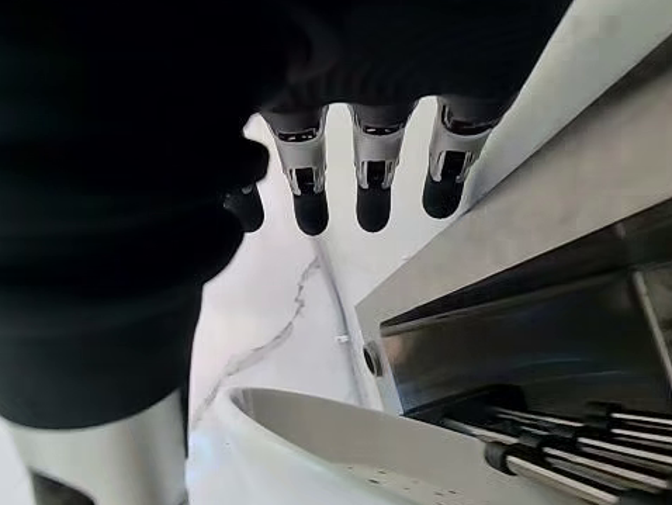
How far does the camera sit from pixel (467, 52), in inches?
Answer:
3.0 in.
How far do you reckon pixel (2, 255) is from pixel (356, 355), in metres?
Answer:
0.459 m.
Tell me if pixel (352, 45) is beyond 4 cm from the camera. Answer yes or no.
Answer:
Yes.
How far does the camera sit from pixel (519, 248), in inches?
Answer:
5.6 in.
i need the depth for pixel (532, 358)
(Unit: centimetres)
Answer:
22.2 cm.
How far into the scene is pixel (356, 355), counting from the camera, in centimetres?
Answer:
48.9 cm.
